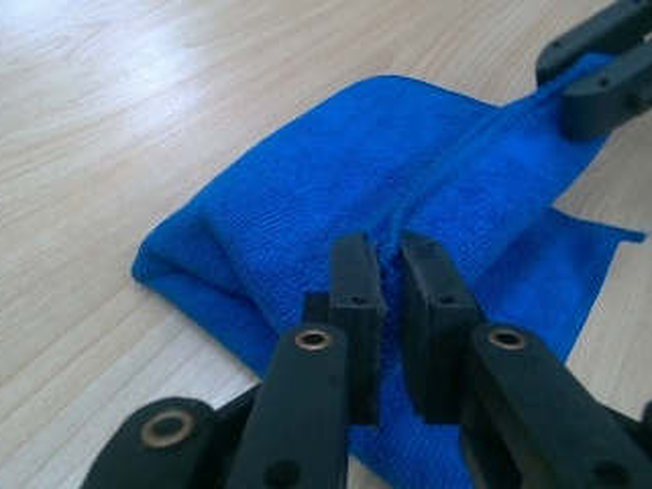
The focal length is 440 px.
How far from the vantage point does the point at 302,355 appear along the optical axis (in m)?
0.067

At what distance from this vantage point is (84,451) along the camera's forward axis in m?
0.138

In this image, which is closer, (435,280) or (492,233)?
(435,280)

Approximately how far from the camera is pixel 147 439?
5.5 cm

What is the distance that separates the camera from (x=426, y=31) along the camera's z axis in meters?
0.304

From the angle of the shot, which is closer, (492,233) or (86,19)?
(492,233)

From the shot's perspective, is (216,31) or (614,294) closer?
(614,294)

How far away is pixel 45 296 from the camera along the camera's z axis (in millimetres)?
165

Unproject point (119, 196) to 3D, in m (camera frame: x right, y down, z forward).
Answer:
(-0.090, -0.021, 0.195)

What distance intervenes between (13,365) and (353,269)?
0.429 feet

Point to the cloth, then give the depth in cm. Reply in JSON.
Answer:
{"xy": [312, 192], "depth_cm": 16.7}

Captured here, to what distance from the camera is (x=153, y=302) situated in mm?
168

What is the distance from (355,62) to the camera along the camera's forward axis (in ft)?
0.895

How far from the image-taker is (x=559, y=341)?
0.565 feet

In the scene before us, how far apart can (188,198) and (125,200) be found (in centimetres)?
2.6

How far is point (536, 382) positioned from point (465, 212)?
67mm

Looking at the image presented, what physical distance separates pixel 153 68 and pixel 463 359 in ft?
0.793

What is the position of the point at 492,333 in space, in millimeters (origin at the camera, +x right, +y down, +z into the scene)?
(26, 14, 69)
